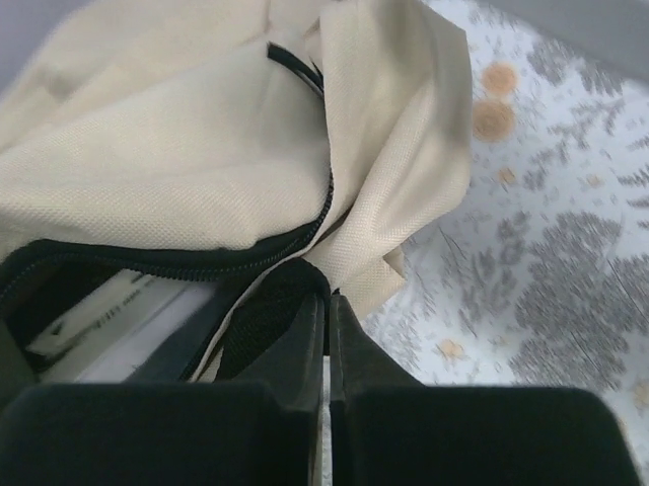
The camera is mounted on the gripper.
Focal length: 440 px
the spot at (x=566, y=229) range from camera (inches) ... 12.9
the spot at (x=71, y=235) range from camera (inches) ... 6.0
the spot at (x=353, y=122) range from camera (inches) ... 6.5
